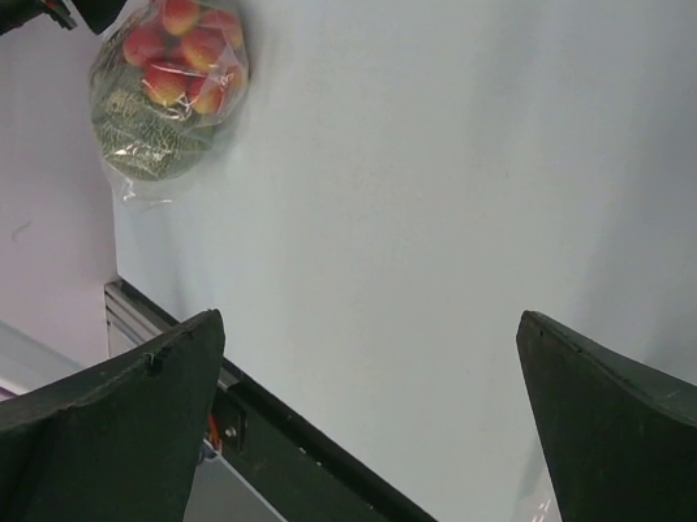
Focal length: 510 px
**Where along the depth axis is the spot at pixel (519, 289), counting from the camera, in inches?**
13.9 inches.

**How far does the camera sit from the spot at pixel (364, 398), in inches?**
19.4 inches.

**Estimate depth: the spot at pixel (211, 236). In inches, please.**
24.6 inches.

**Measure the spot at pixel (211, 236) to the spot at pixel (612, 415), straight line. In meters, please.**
0.579 meters.

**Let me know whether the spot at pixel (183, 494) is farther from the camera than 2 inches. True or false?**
True.

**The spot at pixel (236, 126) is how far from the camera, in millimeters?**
543 millimeters.

